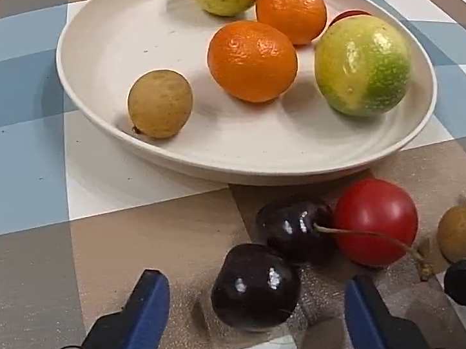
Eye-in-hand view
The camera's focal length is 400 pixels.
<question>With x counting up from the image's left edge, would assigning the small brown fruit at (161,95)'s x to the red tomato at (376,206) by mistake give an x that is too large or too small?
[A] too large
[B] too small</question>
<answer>B</answer>
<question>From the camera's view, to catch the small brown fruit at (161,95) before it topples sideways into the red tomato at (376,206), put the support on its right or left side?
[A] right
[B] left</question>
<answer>A</answer>
